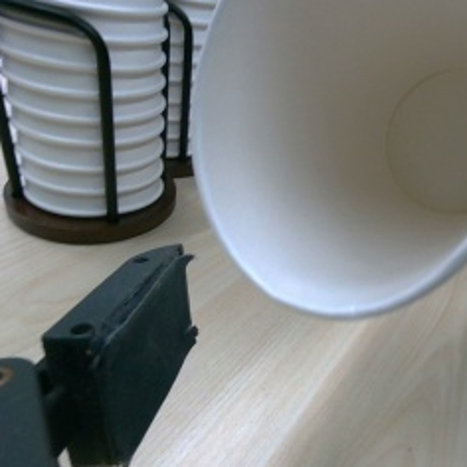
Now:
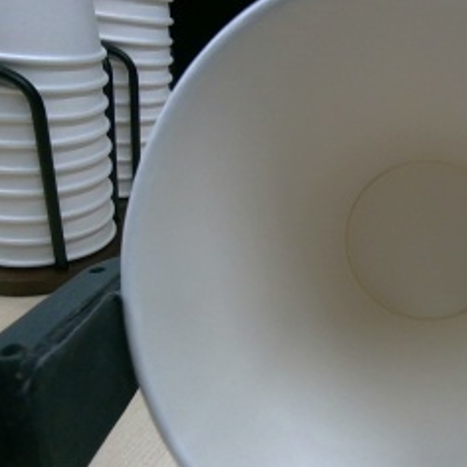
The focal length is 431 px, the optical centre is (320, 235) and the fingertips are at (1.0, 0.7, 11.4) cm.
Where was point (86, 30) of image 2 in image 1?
out of view
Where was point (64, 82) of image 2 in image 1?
[127, 34]
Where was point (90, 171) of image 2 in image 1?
[144, 126]
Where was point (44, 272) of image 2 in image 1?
[96, 222]
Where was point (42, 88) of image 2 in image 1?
[107, 38]
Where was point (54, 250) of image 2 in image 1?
[107, 202]
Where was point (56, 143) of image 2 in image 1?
[116, 95]
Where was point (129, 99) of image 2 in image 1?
[183, 59]
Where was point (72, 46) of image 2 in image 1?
out of view
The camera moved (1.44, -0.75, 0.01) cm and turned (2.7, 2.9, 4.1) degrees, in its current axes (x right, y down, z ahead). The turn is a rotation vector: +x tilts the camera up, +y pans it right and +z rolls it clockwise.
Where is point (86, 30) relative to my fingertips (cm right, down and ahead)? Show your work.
Same point in image 1: out of view, so can't triangulate
Estimated depth ≈ 22.8 cm
Right of the camera ≈ -12.5 cm
Down from the camera ≈ -11.0 cm
From the fingertips = (right, down, depth) − fingertips = (-12.5, -11.0, 22.8) − (1.0, 0.7, 11.4) = (-13.5, -11.7, 11.4) cm
Between the fingers? no
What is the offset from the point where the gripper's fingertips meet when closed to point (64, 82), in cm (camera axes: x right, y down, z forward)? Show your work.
Same point in image 1: (127, 34)
Lens distortion: small
Without the rotation = (127, 34) rotated by (-2.7, -2.9, -4.1) degrees = (91, 69)
Shift in x = 91 − 64 = 27 px
Pixels from centre = 91 − 320 = -229 px
Depth = (focal length × move right − pixels from centre × move ahead) / shift = (431 × 1.44 − (-229) × 0.01) / 27 = (620.64 − (-2.29)) / 27 = 622.93 / 27 = 23.1 cm
Right of the camera ≈ -13.9 cm
Down from the camera ≈ -8.3 cm
From the fingertips = (right, down, depth) − fingertips = (-13.9, -8.3, 23.1) − (1.0, 0.7, 11.4) = (-14.9, -9.0, 11.7) cm
Between the fingers? no
